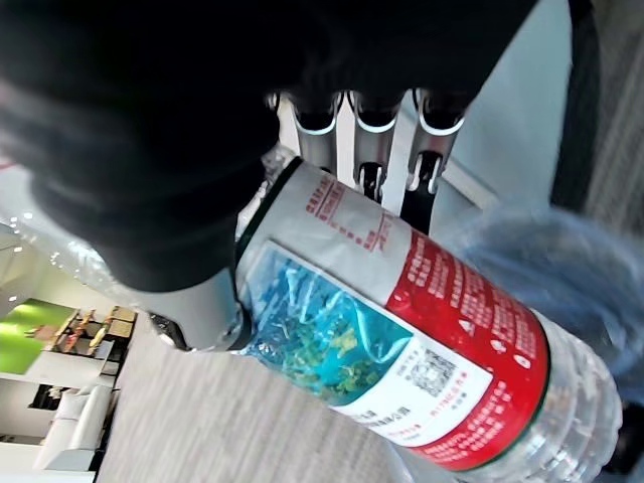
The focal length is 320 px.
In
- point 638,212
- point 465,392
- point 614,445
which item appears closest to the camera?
point 465,392

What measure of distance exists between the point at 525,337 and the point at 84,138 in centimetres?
10.2

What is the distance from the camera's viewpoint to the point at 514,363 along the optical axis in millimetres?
75

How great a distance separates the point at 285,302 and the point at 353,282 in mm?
18

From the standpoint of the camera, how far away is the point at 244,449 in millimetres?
899

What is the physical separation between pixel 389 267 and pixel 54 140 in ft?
0.233

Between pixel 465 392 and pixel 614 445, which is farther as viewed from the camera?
pixel 614 445

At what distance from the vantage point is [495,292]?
0.309 ft

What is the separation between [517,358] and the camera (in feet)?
0.248

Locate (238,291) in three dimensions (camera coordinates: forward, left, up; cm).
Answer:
(8.1, 1.8, -0.9)

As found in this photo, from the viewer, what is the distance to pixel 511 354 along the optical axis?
75 millimetres

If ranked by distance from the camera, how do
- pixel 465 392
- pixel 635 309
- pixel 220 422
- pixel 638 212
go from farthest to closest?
1. pixel 220 422
2. pixel 638 212
3. pixel 635 309
4. pixel 465 392

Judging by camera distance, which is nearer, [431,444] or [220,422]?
[431,444]

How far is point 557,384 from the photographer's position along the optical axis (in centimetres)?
8.7

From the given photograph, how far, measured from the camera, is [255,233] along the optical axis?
77 mm

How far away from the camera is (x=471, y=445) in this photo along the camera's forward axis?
0.077m

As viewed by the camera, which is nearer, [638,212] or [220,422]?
[638,212]

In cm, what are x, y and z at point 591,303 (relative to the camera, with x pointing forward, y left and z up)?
(23.5, -21.0, -3.6)

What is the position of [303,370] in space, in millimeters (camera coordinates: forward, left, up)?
(85, 1, -31)

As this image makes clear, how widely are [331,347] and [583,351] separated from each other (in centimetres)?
9.1

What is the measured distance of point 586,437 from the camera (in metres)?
0.098

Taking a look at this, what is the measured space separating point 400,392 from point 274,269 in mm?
46

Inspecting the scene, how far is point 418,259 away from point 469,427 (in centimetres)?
4.2
